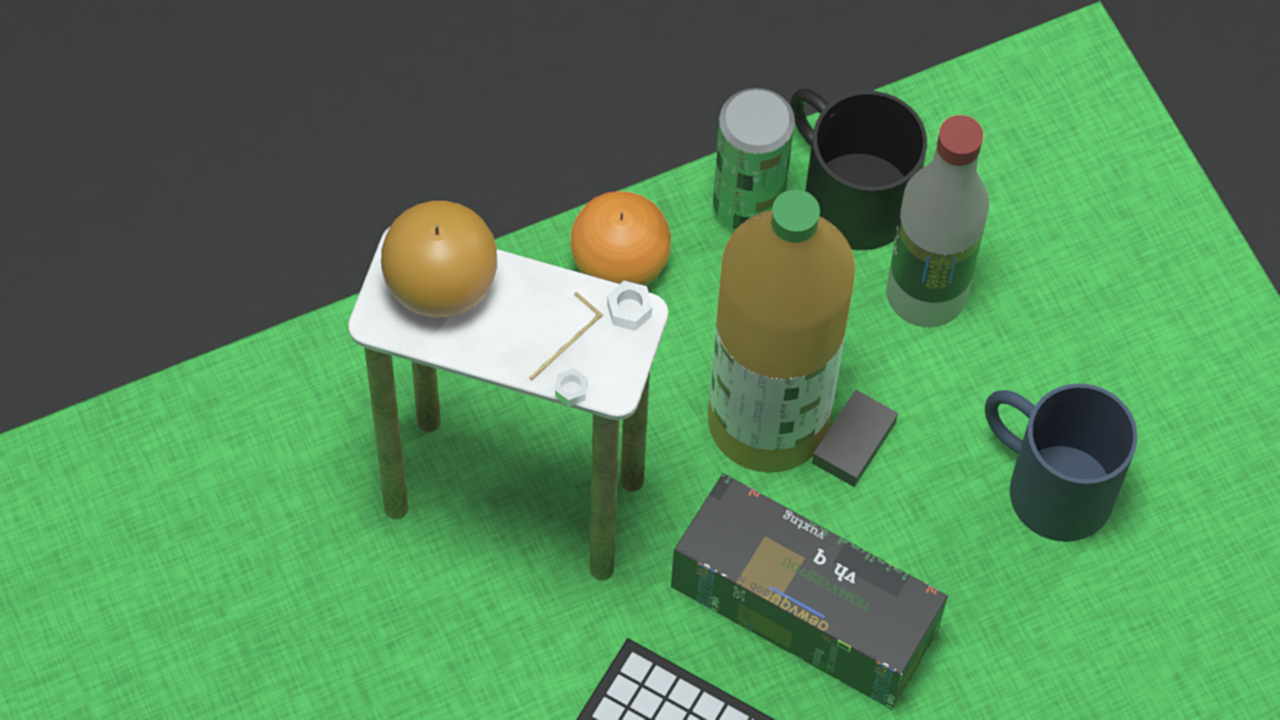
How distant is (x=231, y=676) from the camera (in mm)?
2260

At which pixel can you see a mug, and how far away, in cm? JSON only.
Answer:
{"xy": [861, 161], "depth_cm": 244.4}

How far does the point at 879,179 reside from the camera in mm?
2438

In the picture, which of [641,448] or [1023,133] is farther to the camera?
[1023,133]

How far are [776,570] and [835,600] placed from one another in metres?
0.04

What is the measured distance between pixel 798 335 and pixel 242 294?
1.05 metres

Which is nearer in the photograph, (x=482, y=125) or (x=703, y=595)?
(x=703, y=595)

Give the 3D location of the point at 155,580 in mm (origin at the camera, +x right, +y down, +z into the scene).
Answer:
(-339, 154, 2290)

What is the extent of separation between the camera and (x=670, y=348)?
2377mm

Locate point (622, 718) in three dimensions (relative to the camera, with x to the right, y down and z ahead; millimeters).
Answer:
(-12, 245, 2238)

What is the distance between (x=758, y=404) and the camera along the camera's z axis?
7.342ft

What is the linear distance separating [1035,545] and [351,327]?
0.55 meters

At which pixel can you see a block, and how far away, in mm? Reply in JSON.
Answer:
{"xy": [855, 438], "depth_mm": 2329}

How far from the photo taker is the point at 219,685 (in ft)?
7.41

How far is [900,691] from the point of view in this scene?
88.54 inches

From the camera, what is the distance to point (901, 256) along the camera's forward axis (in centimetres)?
232.3

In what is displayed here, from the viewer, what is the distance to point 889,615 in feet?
7.27

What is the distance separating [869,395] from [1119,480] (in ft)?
0.69
